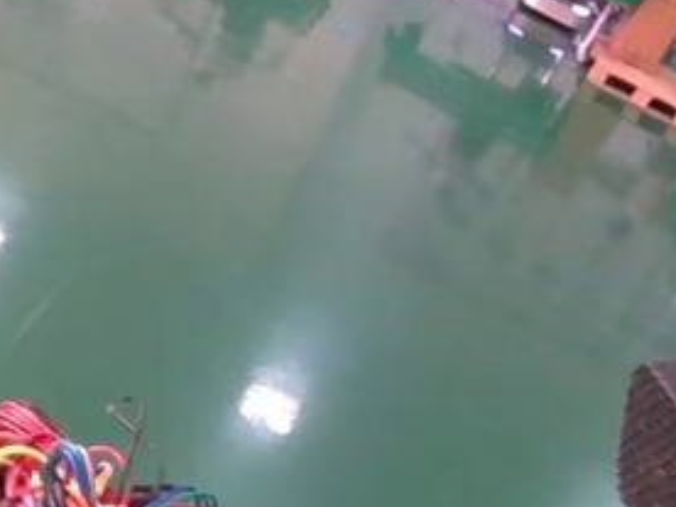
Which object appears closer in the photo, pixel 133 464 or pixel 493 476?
pixel 133 464

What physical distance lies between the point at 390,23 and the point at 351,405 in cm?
291.9

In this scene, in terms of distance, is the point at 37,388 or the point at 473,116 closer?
the point at 37,388

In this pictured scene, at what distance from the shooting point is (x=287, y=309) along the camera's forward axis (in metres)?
2.424

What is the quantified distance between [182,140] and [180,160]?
0.118m

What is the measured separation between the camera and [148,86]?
10.156 ft

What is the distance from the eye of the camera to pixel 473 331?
8.899ft

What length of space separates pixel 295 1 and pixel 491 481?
2.741 m

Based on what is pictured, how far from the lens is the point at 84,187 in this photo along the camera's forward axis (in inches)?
97.75

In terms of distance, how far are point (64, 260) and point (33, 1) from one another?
4.472 feet

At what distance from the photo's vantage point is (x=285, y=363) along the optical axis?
224.4 centimetres

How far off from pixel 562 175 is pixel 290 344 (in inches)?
83.56

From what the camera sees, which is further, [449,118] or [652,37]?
[652,37]

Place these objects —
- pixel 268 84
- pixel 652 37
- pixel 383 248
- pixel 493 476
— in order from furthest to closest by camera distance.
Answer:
1. pixel 652 37
2. pixel 268 84
3. pixel 383 248
4. pixel 493 476

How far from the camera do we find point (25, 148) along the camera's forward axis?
250.0cm

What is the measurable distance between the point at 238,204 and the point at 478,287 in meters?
0.693

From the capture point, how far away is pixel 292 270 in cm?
257.2

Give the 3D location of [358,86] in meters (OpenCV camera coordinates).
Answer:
(0.062, -0.586, 3.889)

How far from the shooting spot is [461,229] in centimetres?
322.5

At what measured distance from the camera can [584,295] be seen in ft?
10.584

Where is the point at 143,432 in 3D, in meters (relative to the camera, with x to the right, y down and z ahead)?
(-0.347, 0.318, 1.856)

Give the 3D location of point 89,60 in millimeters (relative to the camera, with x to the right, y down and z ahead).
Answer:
(-721, -556, 3068)

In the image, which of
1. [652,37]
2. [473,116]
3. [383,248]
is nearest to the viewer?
[383,248]
